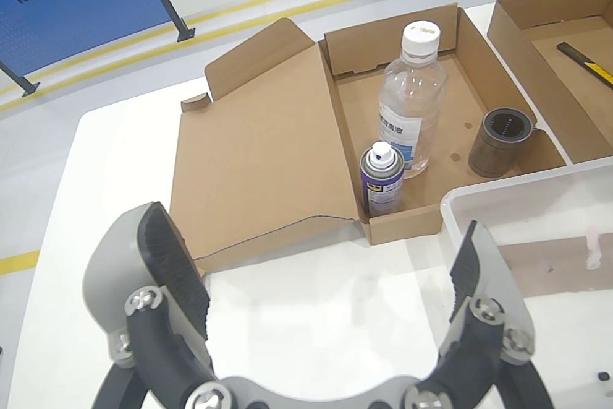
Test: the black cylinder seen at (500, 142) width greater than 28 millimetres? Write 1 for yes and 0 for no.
1
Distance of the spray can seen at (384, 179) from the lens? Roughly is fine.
In camera coordinates, the spray can seen at (384, 179) has a depth of 289 millimetres.
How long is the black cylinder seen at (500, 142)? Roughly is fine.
Lengthwise, the black cylinder seen at (500, 142) comes in at around 83 millimetres.
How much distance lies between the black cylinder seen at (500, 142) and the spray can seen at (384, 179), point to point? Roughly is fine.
Taking depth into account, the black cylinder seen at (500, 142) and the spray can seen at (384, 179) are 138 millimetres apart.
